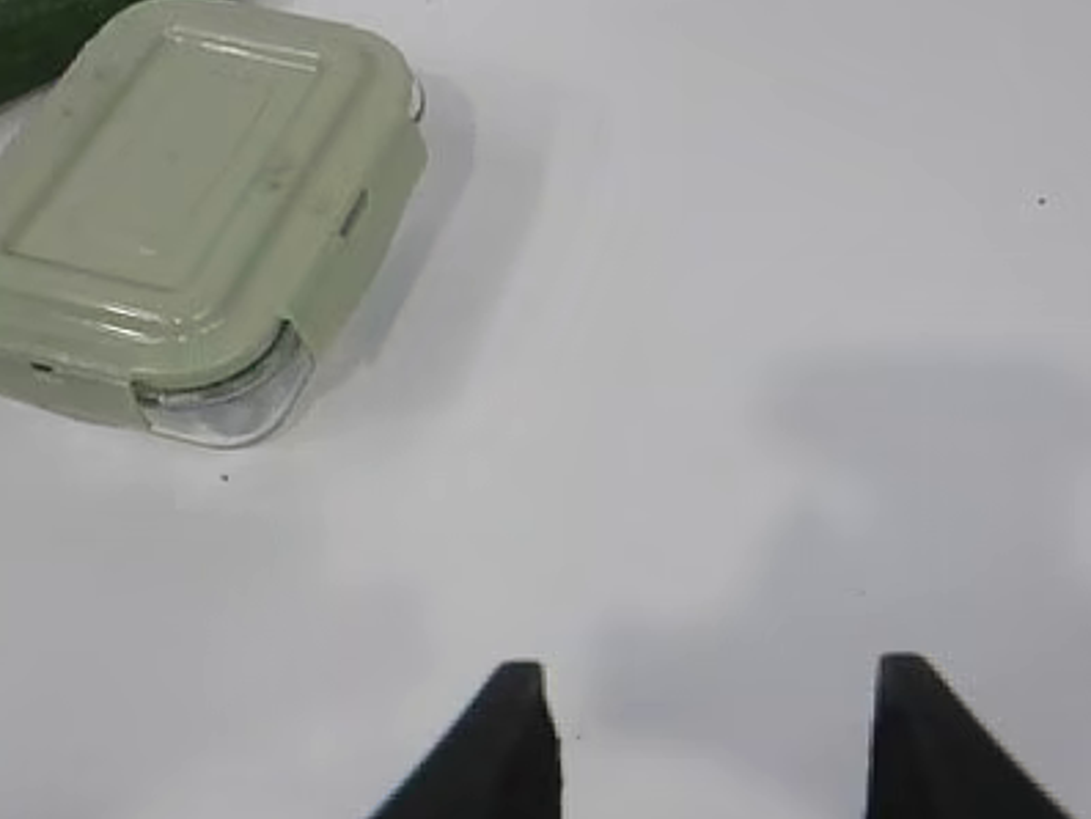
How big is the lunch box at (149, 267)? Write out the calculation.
Actual size ~ 14.1 cm
Opposite edges: (59, 412), (306, 16)
Apparent size = sqrt((306 - 59)**2 + (412 - 16)**2) = 467 px
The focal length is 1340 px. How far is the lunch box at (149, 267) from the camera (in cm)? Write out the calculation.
Distance = focal length * actual size / apparent size = 1340 * 14.1 / 467 = 40.5 cm
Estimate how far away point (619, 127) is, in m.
0.477
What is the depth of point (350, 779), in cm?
34.8
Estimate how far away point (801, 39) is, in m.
0.506
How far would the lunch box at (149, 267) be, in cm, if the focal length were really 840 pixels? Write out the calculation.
Distance = focal length * actual size / apparent size = 840 * 14.1 / 467 = 25.4 cm
